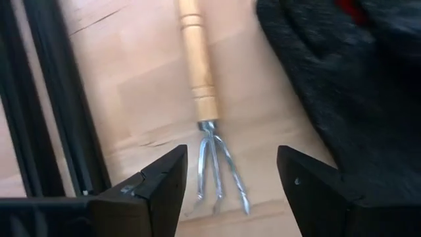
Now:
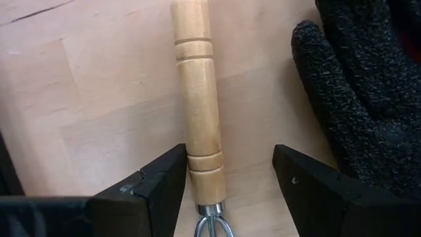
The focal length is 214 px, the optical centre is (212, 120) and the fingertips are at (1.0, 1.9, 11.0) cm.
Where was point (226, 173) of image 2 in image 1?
[220, 106]
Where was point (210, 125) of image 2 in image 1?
[202, 68]
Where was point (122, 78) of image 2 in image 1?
[153, 49]
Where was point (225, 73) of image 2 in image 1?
[215, 39]
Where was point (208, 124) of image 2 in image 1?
[201, 67]
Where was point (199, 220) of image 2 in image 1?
[201, 138]
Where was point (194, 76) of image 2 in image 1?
[189, 37]
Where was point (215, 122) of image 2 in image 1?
[206, 65]
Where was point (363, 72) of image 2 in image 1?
[304, 22]
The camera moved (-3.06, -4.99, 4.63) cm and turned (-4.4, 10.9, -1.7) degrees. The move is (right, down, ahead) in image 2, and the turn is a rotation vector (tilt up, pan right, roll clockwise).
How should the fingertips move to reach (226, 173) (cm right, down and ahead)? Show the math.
In image 1: (220, 106)
Lens distortion: small
With the camera's turn undone = (220, 106) rotated by (4.4, -10.9, 1.7) degrees = (180, 89)
Disparity in y = 89 - 173 = -84 px
Pixels from centre = 89 - 120 = -31 px
Depth = (focal length * move down - pixels from centre * move ahead) / disparity = (214 * (-4.99) - (-31) * 4.63) / (-84) = (-1067.86 - (-143.53)) / (-84) = -924.33 / (-84) = 11.0 cm
Right of the camera = (x - centre x) * depth / focal length = (226 - 212) * 11.0 / 214 = 0.7 cm
Down from the camera = (y - centre y) * depth / focal length = (173 - 120) * 11.0 / 214 = 2.7 cm
Offset = (right, down, depth) - fingertips = (0.7, 2.7, 11.0) - (1.0, 1.9, 11.0) = (-0.3, 0.8, 0.0) cm
Between the fingers? yes
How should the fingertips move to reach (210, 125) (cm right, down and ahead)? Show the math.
In image 1: (202, 68)
Lens distortion: small
With the camera's turn undone = (202, 68) rotated by (4.4, -10.9, 1.7) degrees = (162, 48)
Disparity in y = 48 - 125 = -77 px
Pixels from centre = 48 - 120 = -72 px
Depth = (focal length * move down - pixels from centre * move ahead) / disparity = (214 * (-4.99) - (-72) * 4.63) / (-77) = (-1067.86 - (-333.36)) / (-77) = -734.5 / (-77) = 9.5 cm
Right of the camera = (x - centre x) * depth / focal length = (210 - 212) * 9.5 / 214 = -0.1 cm
Down from the camera = (y - centre y) * depth / focal length = (125 - 120) * 9.5 / 214 = 0.2 cm
Offset = (right, down, depth) - fingertips = (-0.1, 0.2, 9.5) - (1.0, 1.9, 11.0) = (-1.1, -1.7, -1.5) cm
Between the fingers? no
